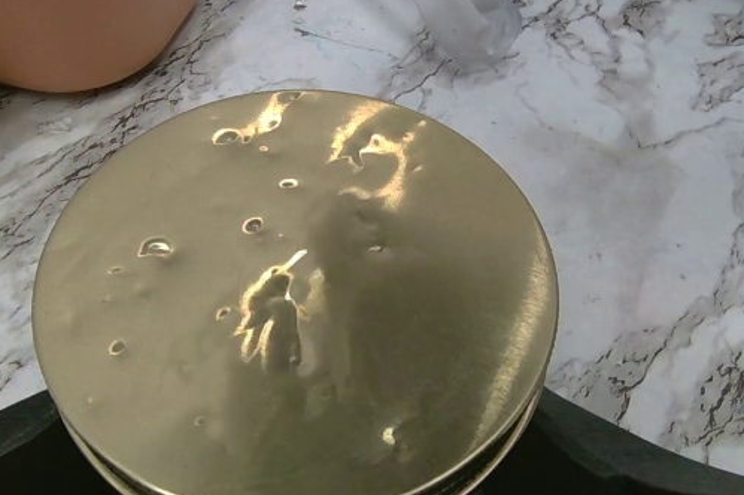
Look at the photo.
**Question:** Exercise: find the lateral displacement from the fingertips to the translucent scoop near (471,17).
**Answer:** Centering the tool tip on the translucent scoop near (471,17) calls for a sideways translation of 2.2 inches right.

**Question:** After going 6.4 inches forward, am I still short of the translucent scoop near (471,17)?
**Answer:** No

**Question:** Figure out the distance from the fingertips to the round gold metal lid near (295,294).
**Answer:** From the end effector fingertips to the round gold metal lid near (295,294) it is 2.5 inches.

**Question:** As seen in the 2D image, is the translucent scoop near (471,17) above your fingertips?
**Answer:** Yes.

